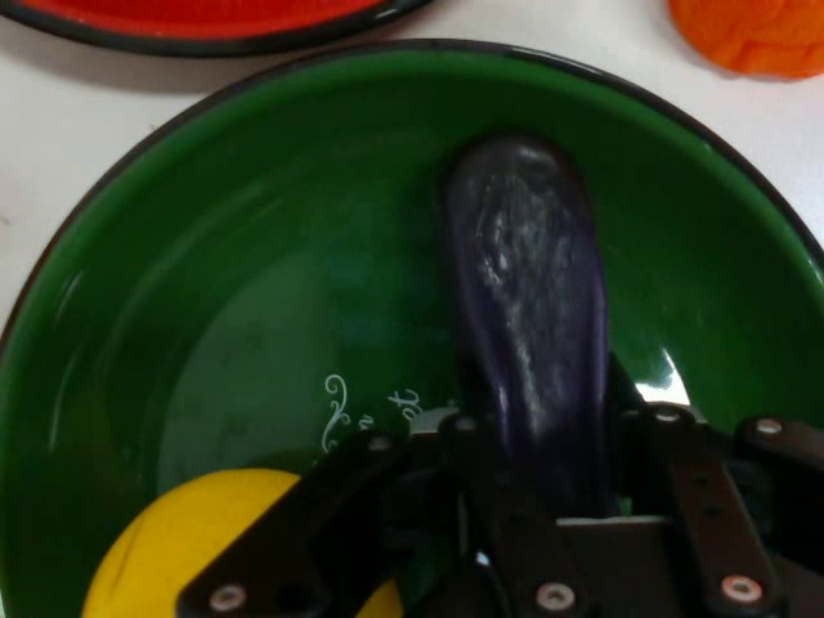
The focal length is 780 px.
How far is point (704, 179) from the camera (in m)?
0.197
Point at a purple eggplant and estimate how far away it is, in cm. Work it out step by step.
Location: (534, 321)
Edge pixels: (460, 337), (607, 319)
Size in pixels = sqrt((607 - 460)^2 + (337 - 319)^2) = 148 px
Real size: about 3.3 cm
Distance = focal length * real size / size in pixels = 780 * 3.3 / 148 = 17.4 cm
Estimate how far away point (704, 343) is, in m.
0.219
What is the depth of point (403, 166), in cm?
21.4
